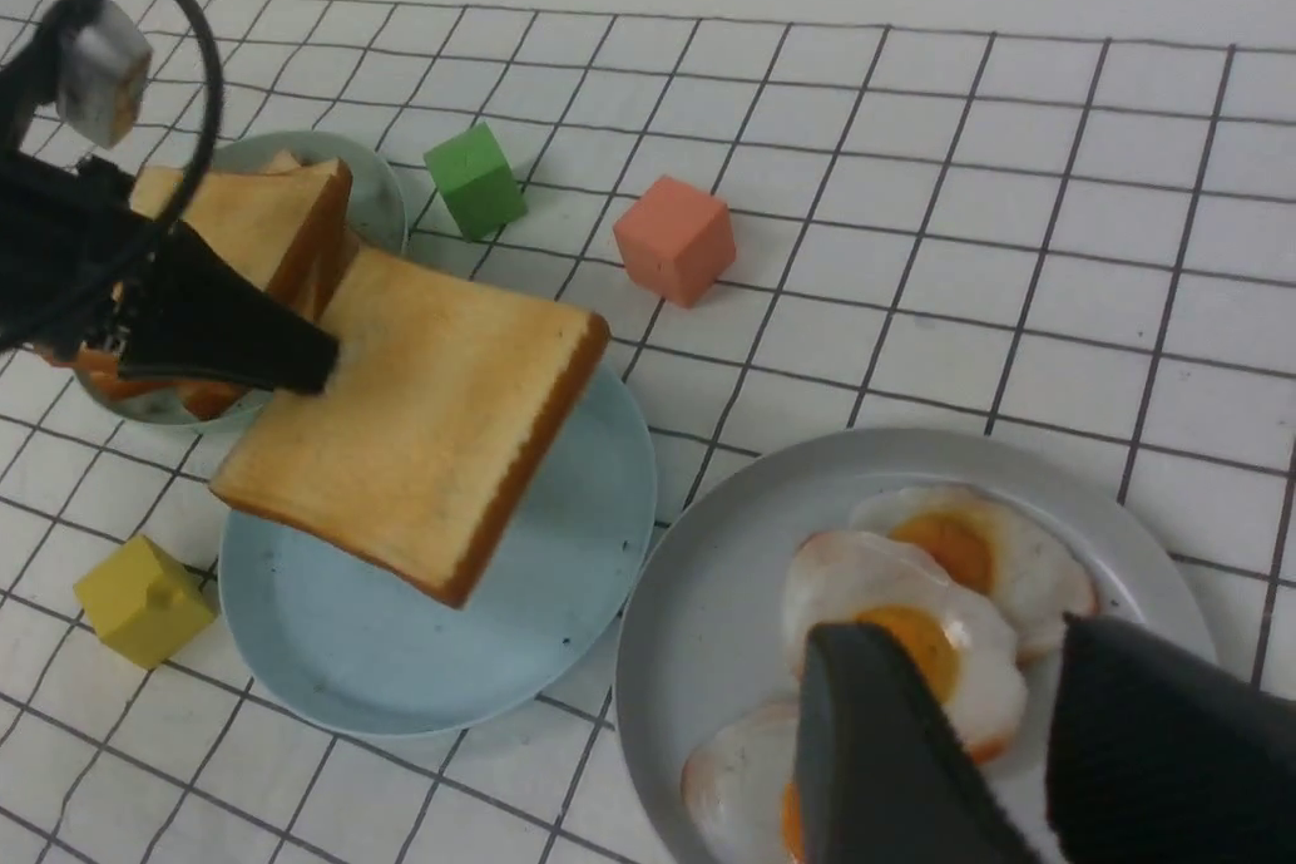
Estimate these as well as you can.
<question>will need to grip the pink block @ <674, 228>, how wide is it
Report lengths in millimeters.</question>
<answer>around 48 millimeters</answer>
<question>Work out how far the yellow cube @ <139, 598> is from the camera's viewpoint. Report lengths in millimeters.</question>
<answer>around 458 millimeters</answer>
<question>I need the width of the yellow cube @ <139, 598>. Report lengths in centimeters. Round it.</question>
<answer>around 4 centimeters</answer>
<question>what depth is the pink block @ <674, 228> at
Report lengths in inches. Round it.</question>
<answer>around 19 inches</answer>
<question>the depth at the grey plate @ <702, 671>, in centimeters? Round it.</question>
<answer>around 41 centimeters</answer>
